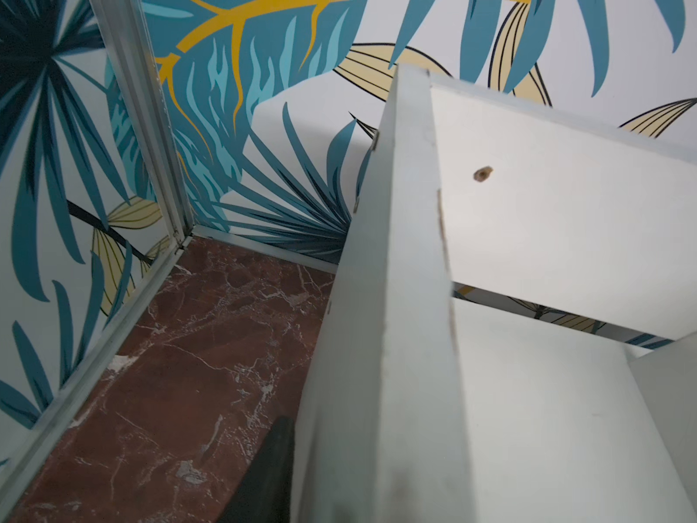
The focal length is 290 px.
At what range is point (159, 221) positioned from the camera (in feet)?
1.55

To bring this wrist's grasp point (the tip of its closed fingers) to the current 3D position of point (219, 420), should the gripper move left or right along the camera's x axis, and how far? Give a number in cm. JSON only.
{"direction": "left", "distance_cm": 14.7}

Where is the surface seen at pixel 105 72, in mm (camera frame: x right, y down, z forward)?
(-270, -196, 310)

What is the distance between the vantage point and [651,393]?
0.18m

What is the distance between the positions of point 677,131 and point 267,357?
20.54 inches

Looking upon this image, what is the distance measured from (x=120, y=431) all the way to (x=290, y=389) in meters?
0.19

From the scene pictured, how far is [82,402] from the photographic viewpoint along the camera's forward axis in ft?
1.04

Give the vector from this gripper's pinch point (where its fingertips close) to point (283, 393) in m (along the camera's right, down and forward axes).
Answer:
(-0.079, 0.108, 0.275)

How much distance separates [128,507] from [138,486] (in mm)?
16

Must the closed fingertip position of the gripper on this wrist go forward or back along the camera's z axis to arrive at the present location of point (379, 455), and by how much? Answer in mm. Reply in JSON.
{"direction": "back", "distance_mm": 57}

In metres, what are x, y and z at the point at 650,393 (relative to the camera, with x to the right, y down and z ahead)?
(0.178, 0.073, 0.181)

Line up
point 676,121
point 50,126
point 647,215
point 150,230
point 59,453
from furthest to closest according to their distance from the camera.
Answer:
point 150,230 > point 676,121 > point 59,453 > point 50,126 > point 647,215

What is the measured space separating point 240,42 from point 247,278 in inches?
11.43

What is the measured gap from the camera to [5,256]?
254 millimetres

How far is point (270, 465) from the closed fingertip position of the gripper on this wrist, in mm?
26

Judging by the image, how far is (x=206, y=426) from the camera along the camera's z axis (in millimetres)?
331

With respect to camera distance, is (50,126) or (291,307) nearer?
(50,126)

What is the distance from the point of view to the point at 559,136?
10.8cm

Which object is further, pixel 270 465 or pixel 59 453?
pixel 59 453

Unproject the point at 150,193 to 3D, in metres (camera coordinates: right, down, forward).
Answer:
(-0.306, -0.098, 0.435)

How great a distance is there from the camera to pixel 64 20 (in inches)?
10.06

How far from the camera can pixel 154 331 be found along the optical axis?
1.237ft

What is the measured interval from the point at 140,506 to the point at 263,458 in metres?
0.33

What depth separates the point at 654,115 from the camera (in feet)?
1.03

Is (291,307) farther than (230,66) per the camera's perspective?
Yes

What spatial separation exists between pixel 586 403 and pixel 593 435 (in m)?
0.02

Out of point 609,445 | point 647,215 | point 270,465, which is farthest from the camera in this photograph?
point 609,445
